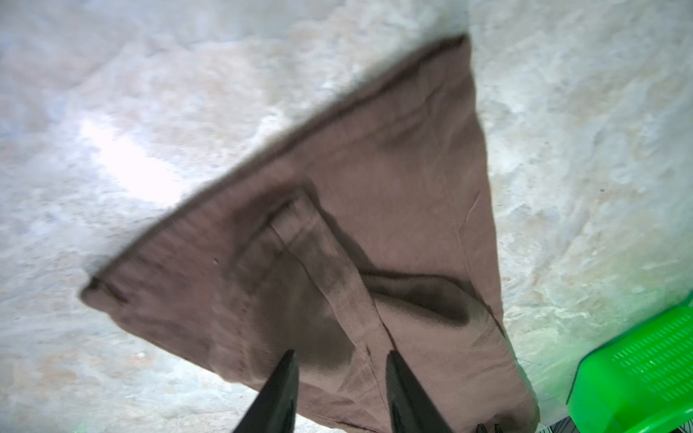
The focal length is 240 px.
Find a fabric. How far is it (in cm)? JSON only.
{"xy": [333, 208], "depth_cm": 13.4}
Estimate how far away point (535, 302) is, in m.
0.27
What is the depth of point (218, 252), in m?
0.13
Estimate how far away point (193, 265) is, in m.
0.13
